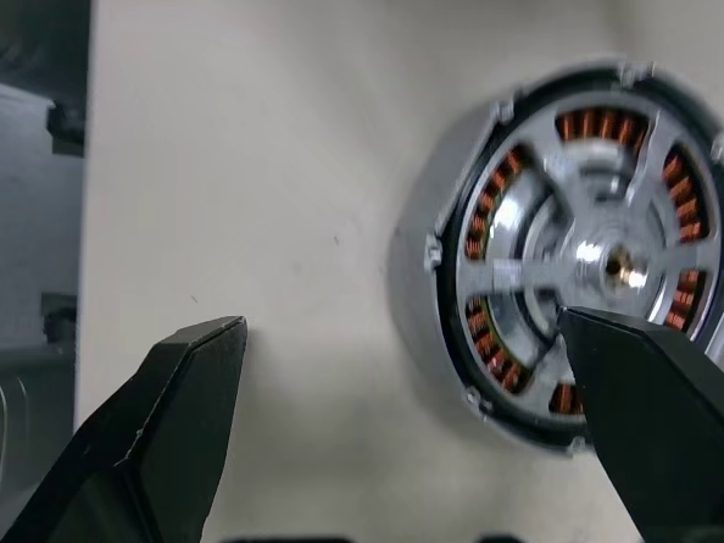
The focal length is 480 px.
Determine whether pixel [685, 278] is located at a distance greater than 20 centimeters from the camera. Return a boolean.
False
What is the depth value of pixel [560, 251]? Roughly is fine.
11 centimeters from the camera.
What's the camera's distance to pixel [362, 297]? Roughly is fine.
12 centimeters or so.
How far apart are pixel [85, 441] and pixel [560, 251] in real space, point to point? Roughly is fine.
roughly 10 centimeters
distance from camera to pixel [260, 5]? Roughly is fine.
Its depth is about 11 centimeters.
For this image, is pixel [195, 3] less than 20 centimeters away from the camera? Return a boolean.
True
